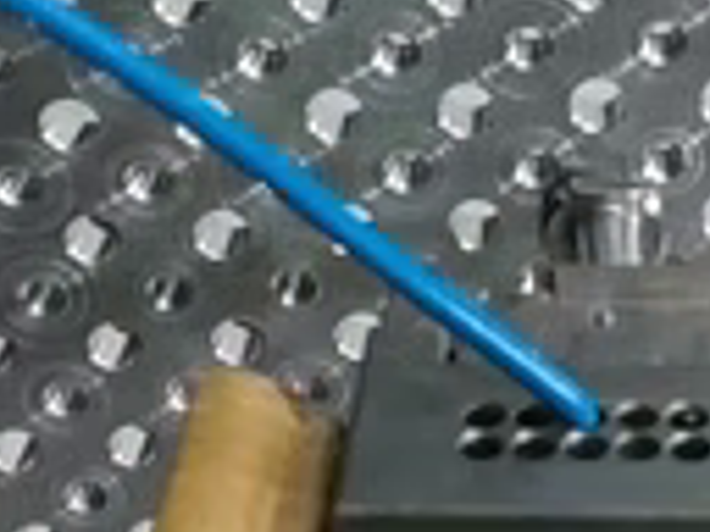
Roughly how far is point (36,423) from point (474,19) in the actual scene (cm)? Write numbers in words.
ten centimetres
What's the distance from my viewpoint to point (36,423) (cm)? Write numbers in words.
twenty-nine centimetres
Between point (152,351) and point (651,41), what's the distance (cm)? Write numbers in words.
ten centimetres
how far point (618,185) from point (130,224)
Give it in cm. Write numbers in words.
eight centimetres
